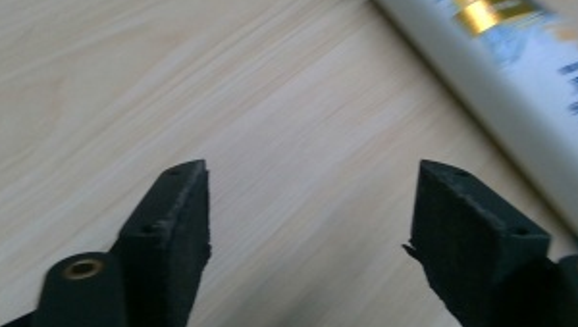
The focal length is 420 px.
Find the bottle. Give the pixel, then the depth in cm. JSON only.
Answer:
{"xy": [540, 85], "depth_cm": 15.0}

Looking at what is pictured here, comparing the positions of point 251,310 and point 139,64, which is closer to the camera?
point 251,310

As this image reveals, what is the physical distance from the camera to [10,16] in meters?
0.185

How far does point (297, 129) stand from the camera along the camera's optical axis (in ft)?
0.554

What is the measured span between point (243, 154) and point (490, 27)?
0.105 m

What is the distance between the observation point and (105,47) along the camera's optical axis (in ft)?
0.595

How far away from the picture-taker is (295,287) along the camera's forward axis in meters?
0.137

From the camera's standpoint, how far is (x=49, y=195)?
144 millimetres

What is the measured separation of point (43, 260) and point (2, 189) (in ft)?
0.107

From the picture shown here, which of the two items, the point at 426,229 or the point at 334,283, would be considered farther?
the point at 334,283

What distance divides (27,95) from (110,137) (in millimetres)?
41

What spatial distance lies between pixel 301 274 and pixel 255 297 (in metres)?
0.017

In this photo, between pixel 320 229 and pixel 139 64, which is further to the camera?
pixel 139 64

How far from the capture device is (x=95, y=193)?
5.76 inches

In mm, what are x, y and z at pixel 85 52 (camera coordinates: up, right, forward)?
(48, -88, 178)

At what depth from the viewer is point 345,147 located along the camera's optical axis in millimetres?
167

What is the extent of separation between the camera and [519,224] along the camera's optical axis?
0.072 metres

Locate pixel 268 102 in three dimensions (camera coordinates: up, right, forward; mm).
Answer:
(25, -8, 174)
